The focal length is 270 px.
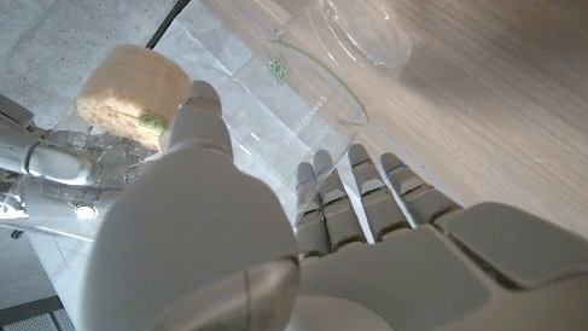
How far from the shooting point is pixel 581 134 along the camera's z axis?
0.118 m

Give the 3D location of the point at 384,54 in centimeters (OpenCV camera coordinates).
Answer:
(5.1, -5.7, 15.2)

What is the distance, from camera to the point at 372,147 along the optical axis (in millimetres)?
474

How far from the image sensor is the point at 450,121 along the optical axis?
199mm

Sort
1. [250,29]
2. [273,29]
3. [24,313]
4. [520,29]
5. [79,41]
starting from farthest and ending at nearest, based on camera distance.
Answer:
1. [24,313]
2. [79,41]
3. [250,29]
4. [273,29]
5. [520,29]

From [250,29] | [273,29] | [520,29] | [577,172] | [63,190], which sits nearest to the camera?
[520,29]

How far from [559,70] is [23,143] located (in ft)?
0.833

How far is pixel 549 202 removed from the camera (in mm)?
175

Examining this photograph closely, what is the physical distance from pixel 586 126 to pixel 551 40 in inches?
1.70

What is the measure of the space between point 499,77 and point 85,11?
39.81 inches

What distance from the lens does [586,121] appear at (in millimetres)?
112

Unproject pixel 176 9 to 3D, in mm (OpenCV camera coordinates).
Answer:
(-367, -450, 877)

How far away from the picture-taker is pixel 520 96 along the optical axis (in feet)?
0.426

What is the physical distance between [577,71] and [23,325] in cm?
193.6

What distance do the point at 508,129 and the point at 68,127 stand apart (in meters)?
0.268

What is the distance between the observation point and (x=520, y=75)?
4.77 inches

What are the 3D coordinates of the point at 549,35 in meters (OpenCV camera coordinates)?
(0.096, -0.044, 0.099)

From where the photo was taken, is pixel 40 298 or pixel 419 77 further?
pixel 40 298

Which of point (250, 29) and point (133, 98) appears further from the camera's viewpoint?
point (250, 29)

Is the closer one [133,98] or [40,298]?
[133,98]

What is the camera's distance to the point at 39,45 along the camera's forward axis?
765mm

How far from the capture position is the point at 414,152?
0.318 meters

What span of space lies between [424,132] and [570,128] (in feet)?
0.435
